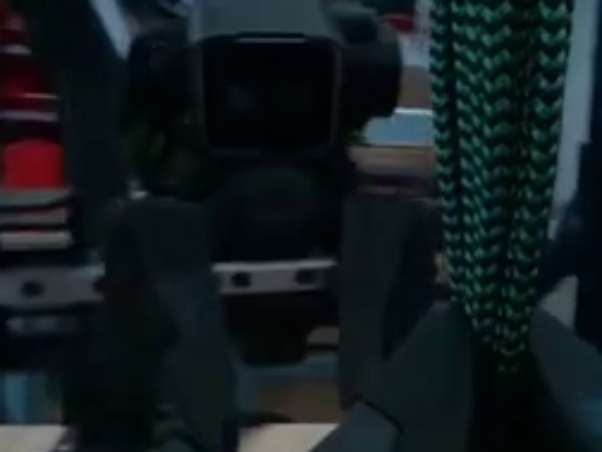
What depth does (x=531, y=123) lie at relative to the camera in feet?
0.284

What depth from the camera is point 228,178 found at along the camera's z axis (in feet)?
0.868

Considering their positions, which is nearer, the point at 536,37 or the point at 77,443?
the point at 536,37

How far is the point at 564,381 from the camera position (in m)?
0.078

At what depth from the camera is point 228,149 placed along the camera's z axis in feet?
0.859

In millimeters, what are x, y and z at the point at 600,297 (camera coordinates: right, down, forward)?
(221, 53, 545)

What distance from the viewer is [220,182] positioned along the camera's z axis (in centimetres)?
26.5

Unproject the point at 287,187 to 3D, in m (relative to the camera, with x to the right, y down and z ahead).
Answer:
(-0.003, -0.013, 0.264)

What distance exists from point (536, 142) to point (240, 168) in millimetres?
184

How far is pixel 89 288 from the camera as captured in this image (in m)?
0.260

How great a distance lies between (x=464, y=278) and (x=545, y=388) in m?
0.019

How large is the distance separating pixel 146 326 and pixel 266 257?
0.051 m

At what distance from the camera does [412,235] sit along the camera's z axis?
25.4cm

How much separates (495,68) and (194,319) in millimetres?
144

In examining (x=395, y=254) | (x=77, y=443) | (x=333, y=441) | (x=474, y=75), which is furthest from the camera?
(x=77, y=443)

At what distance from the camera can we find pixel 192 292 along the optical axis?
0.730 feet

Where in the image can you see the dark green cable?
(500, 92)

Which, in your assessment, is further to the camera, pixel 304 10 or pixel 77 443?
pixel 77 443
